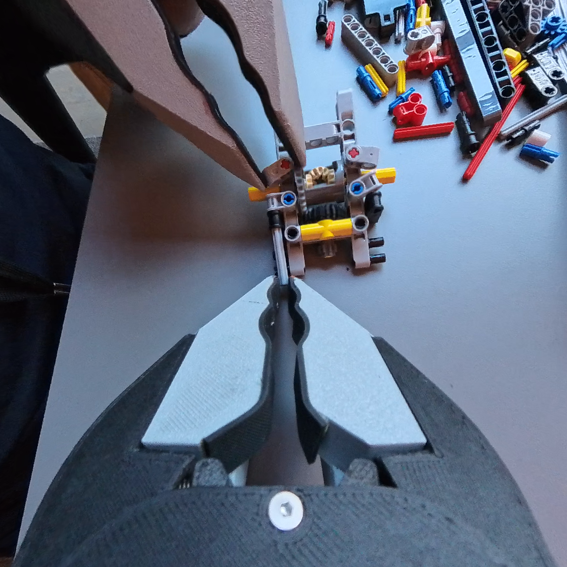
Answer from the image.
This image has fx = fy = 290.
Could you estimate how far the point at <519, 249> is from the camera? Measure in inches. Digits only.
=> 5.8
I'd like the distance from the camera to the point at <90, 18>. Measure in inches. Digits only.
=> 4.5
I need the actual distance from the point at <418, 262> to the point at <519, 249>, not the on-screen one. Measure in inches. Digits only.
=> 1.9
